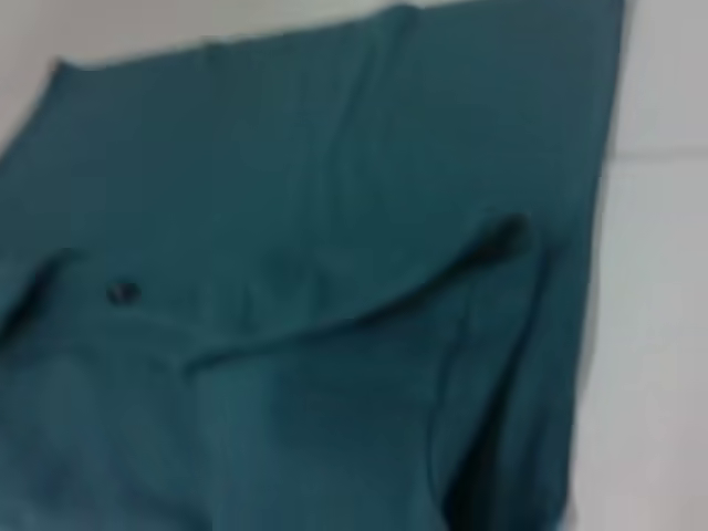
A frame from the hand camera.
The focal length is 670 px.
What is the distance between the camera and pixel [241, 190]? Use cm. 47.3 cm
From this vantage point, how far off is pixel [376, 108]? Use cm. 47.8 cm
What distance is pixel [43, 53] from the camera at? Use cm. 75.7 cm
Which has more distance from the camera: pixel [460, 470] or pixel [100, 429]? Pixel [100, 429]
